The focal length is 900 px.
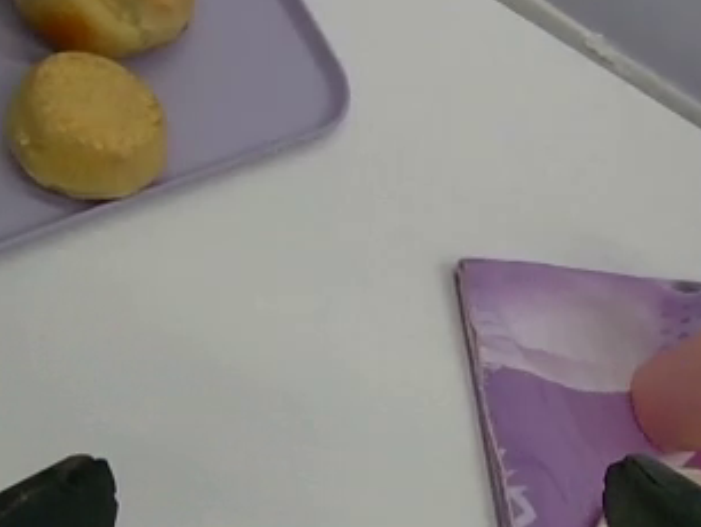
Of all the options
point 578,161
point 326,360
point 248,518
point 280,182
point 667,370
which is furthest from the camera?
point 578,161

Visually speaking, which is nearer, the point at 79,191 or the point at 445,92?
the point at 79,191

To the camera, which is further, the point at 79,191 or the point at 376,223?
the point at 376,223

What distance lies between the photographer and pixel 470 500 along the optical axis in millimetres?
440

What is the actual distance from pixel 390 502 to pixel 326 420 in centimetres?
5.0

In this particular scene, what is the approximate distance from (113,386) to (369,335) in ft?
0.436

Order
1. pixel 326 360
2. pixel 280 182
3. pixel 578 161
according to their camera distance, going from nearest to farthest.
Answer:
pixel 326 360
pixel 280 182
pixel 578 161

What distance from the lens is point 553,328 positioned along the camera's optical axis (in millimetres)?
506

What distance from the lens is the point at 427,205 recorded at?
50.6 centimetres

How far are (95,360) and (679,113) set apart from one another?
486 millimetres

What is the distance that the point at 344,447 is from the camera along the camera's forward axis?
0.418 metres

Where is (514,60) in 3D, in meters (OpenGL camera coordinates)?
(0.107, 0.130, -0.595)

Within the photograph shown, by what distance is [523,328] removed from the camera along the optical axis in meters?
0.495

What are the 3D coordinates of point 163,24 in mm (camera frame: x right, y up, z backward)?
(-83, 106, -420)

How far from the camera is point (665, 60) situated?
2.191 feet

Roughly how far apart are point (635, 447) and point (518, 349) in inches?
3.79

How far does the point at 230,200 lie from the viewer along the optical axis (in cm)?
44.5

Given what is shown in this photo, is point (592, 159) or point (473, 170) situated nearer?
point (473, 170)

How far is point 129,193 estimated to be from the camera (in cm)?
39.8

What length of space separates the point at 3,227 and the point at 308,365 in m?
0.146

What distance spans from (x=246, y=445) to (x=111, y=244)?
0.352 feet

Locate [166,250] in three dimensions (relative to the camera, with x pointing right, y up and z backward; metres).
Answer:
(-0.084, 0.005, -0.417)

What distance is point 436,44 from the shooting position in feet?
1.850
